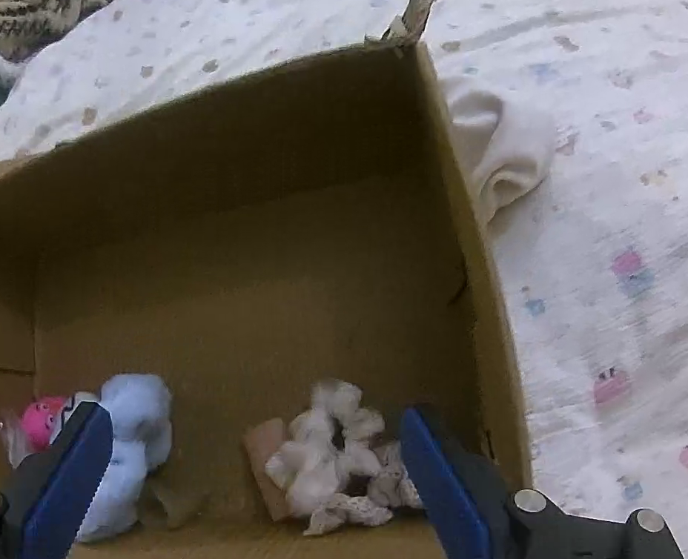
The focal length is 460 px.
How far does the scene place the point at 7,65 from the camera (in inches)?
20.07

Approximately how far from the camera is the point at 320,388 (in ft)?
0.720

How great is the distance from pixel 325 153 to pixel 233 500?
18.3 centimetres

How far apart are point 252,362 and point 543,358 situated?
0.513ft

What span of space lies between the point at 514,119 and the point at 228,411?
229mm

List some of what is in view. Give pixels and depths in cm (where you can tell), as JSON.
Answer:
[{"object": "blue plush", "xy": [134, 445], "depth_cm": 17.7}, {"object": "patterned bedspread", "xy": [672, 148]}, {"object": "white lace scrunchie", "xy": [331, 460]}, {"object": "cream cloth", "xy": [508, 148], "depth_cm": 23.9}]

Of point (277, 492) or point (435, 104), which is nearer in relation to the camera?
point (435, 104)

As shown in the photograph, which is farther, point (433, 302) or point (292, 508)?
point (433, 302)

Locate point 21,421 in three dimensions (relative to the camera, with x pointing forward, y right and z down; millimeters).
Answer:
(213, -189, 86)

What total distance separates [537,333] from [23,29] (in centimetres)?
80.3

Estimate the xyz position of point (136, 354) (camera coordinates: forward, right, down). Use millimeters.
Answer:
(248, -122, 45)

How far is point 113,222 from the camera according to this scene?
0.243m

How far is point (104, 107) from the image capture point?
0.490m

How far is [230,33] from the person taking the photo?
563 millimetres

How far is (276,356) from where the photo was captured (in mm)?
235

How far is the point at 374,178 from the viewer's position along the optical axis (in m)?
0.249

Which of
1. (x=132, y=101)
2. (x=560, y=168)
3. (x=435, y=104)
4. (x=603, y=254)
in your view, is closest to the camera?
(x=435, y=104)

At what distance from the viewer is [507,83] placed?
0.339m
